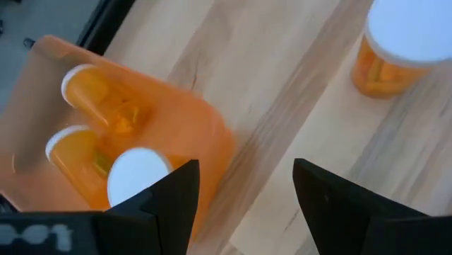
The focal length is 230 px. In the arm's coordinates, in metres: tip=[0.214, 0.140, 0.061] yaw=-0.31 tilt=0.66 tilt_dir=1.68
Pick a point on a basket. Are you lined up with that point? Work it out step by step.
Basket: at (201, 131)
Going straight down, the gripper lands at: (269, 176)
Error right in the picture ≈ -0.056 m
Error up in the picture ≈ 0.039 m
Picture right, in the arm's axes = (cos(yaw), sin(yaw)) = (cos(-0.31), sin(-0.31)) = (0.952, -0.305)
Picture up, in the arm's axes = (-sin(yaw), cos(yaw)) = (0.305, 0.952)
Move = error right · picture right + error up · picture up = -0.056 · (0.952, -0.305) + 0.039 · (0.305, 0.952) = (-0.041, 0.054) m
New position = tip + move = (0.214, 0.140) + (-0.041, 0.054) = (0.173, 0.194) m
Length of the move = √((-0.041)² + 0.054²) = 0.068 m
Lined up (within 0.02 m)? 0.068 ≥ 0.02, so no
